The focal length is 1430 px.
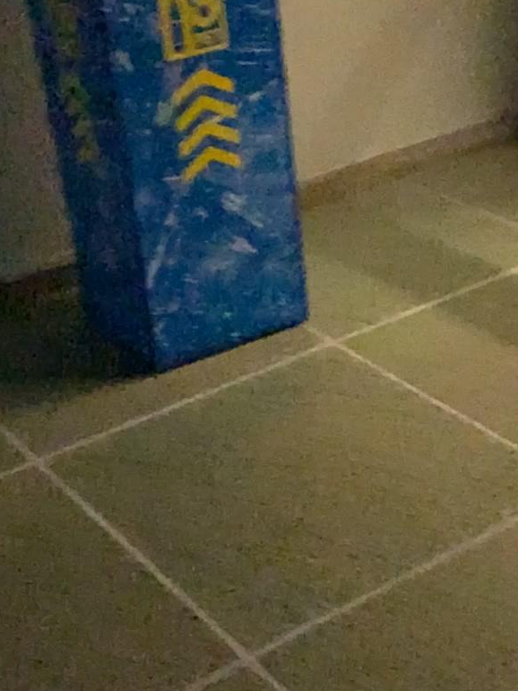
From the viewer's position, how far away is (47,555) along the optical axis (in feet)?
7.74

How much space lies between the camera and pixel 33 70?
2936 millimetres

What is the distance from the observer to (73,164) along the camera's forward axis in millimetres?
2893

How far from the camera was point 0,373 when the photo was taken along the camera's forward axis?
2940mm

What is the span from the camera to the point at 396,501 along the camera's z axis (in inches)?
93.9

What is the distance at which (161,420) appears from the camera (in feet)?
8.88

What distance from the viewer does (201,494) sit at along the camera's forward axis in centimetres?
247

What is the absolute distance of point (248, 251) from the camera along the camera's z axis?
290 cm

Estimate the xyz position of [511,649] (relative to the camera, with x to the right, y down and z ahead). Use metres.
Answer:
(0.36, 0.44, 2.03)

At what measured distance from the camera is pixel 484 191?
3589 mm
